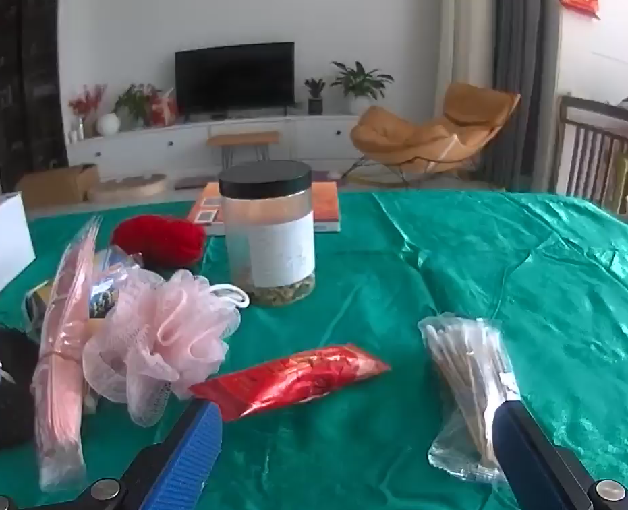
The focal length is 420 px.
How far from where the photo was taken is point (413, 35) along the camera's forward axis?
2.644 metres

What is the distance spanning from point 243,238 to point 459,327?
18.9 centimetres

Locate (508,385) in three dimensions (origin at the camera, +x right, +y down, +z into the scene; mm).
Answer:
(119, 79, 227)

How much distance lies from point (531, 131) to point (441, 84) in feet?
2.337

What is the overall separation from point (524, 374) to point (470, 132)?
2.031 meters

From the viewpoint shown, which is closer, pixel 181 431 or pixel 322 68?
pixel 181 431

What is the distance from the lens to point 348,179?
96.96 inches

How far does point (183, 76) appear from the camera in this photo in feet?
8.896

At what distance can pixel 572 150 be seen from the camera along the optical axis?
2.053 m

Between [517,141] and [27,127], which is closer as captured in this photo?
[517,141]

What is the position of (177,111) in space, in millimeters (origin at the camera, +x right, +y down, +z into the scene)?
(-1009, -1057, 2808)

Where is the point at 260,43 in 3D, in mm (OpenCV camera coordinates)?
(-398, -1490, 2647)

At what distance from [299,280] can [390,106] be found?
2770 millimetres

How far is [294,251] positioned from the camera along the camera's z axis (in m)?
0.361

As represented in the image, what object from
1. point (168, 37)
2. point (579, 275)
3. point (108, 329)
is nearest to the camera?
point (108, 329)

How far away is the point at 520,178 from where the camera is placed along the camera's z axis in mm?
2411

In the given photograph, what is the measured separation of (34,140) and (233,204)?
3.386 metres

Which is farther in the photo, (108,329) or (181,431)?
(108,329)

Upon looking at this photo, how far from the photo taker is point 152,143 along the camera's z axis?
2756 millimetres

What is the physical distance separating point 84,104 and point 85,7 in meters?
0.796

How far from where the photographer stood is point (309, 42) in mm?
2672

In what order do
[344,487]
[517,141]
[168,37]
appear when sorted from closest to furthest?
[344,487] → [517,141] → [168,37]

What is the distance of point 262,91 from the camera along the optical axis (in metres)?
2.794
